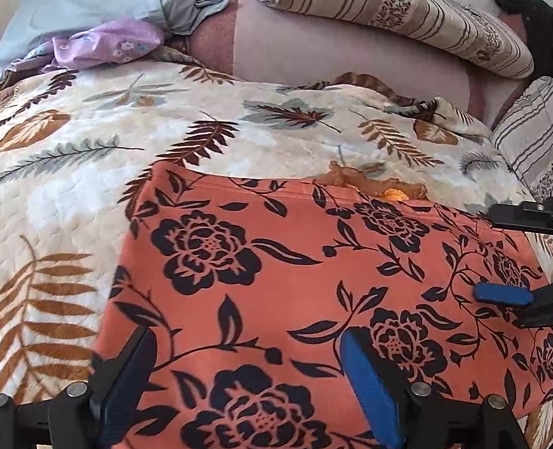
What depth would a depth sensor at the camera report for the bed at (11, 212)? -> 0.206m or so.
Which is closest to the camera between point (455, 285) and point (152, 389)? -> Point (152, 389) is nearer the lens.
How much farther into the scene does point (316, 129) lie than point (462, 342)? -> Around 0.238m deeper.
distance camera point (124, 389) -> The depth is 0.066m.
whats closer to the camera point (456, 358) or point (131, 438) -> The nearer one is point (131, 438).
